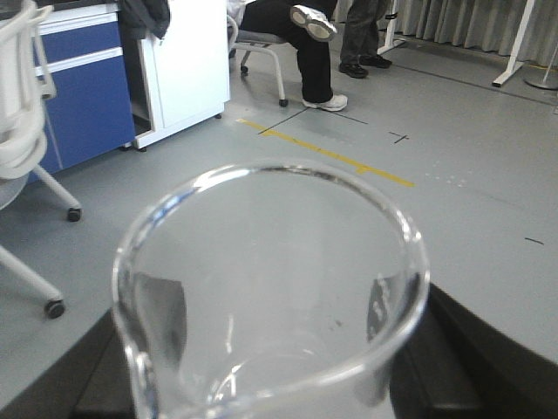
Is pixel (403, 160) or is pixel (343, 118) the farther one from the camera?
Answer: pixel (343, 118)
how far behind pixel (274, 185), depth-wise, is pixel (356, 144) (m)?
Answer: approx. 2.28 m
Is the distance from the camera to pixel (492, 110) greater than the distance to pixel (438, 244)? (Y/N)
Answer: Y
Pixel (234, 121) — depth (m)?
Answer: approx. 2.60 m
